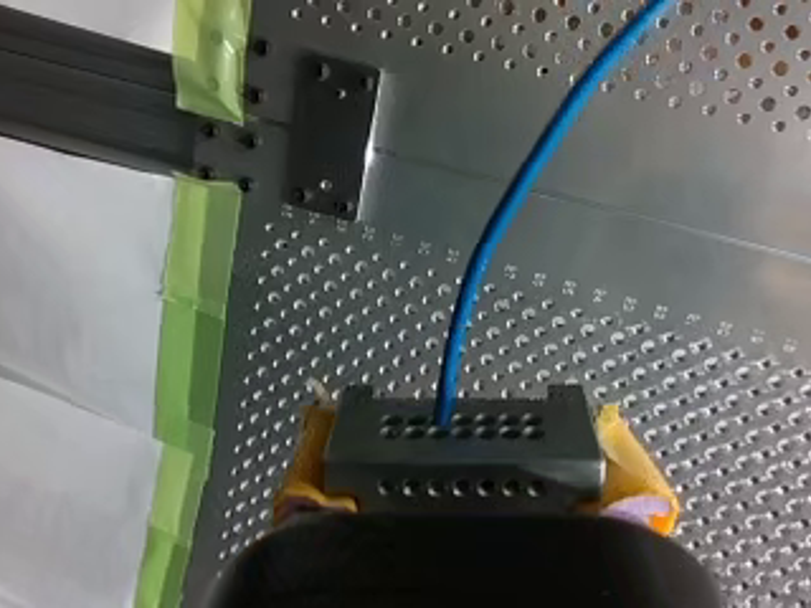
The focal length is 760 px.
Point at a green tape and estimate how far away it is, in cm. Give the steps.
Location: (219, 41)
Edges: (174, 57), (245, 62)
Size in pixels = √((245 - 174)² + (62 - 57)²) = 71 px
Physical size ≈ 4.7 cm
Distance from the camera = focal length · physical size / size in pixels = 760 · 4.7 / 71 = 50.3 cm
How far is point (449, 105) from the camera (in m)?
0.481
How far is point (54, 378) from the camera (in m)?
0.618
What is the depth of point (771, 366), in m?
0.483
